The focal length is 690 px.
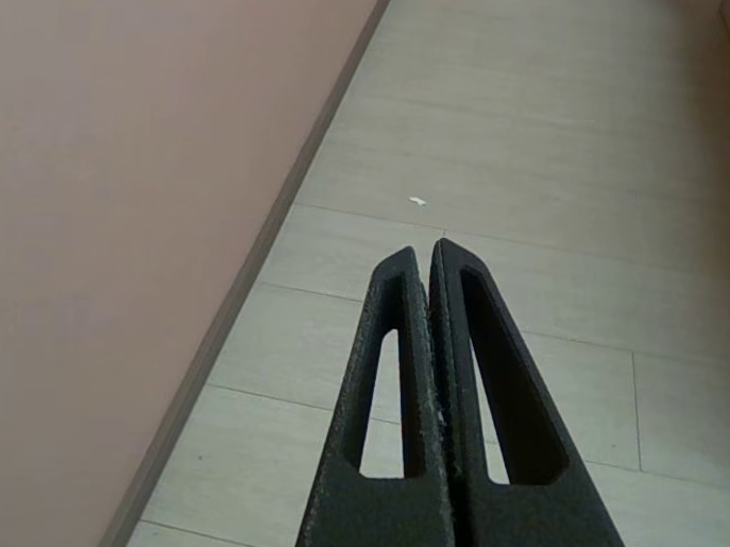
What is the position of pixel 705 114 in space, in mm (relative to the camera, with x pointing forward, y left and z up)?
(1436, -700, 327)

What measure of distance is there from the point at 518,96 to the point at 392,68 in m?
0.28

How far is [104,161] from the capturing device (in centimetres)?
59.2

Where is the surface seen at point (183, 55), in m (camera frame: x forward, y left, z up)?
(0.706, 0.183, 0.219)

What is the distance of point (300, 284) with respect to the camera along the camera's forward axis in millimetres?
1039

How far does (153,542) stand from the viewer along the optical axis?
2.464 ft

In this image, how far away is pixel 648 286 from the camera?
3.506 ft

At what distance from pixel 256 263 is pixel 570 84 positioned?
2.827 ft

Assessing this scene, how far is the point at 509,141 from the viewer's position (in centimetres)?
133.7

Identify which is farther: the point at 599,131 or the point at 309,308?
the point at 599,131

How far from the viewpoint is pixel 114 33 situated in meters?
0.57

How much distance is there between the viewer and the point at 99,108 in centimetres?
57.1

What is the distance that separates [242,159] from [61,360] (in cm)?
42.6

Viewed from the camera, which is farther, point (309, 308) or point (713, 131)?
point (713, 131)

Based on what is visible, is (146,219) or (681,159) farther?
(681,159)

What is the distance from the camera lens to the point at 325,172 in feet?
4.08

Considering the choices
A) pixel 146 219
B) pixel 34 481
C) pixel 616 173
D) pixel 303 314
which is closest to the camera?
pixel 34 481

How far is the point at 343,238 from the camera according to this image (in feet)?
3.67

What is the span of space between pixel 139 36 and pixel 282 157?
490 mm

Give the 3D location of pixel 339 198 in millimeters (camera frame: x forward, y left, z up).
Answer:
(1191, 44, 127)

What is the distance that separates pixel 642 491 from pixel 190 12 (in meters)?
0.74

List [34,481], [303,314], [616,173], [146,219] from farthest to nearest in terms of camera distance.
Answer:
1. [616,173]
2. [303,314]
3. [146,219]
4. [34,481]

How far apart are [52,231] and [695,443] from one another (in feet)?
2.55
